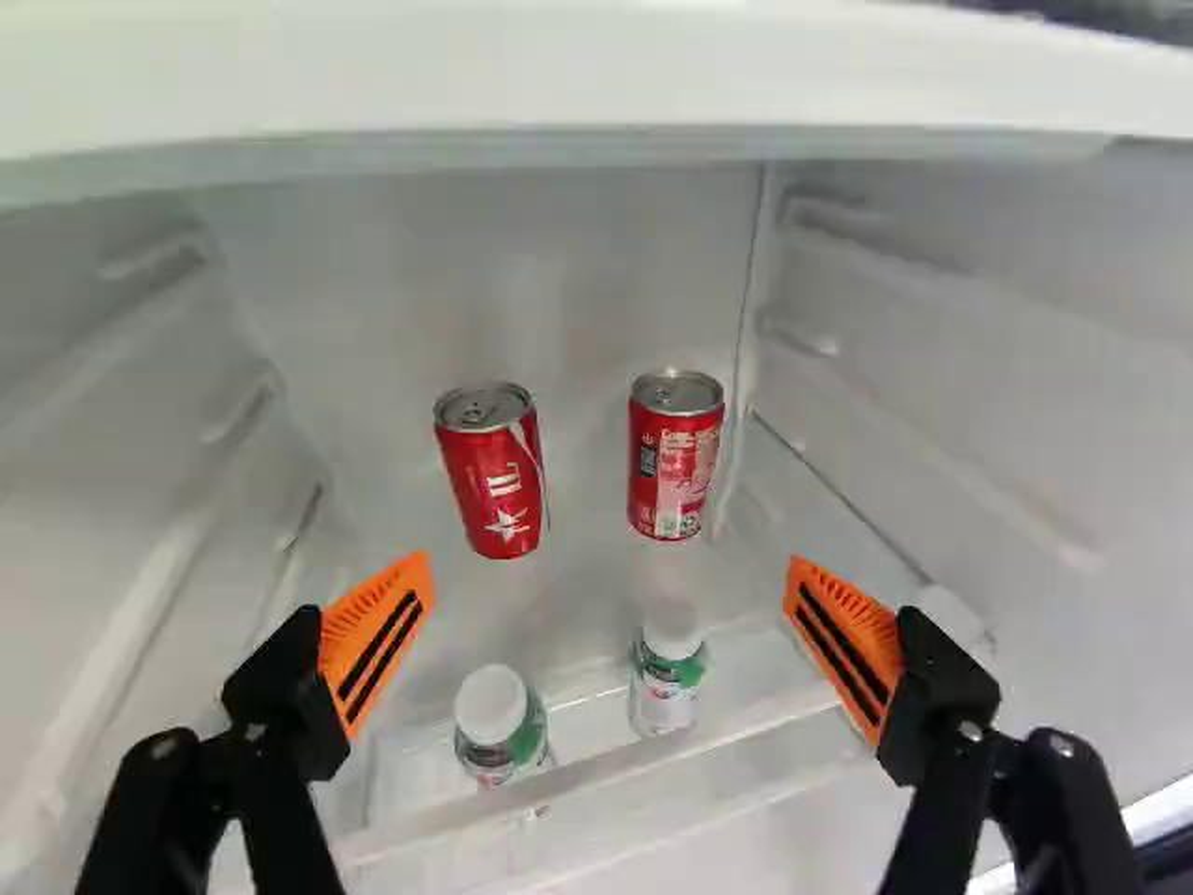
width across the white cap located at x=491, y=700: 4.2 centimeters
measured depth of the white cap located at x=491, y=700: 26.0 centimeters
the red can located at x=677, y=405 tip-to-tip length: 11.2 centimeters
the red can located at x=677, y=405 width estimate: 5.1 centimeters
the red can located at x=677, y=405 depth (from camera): 25.2 centimeters
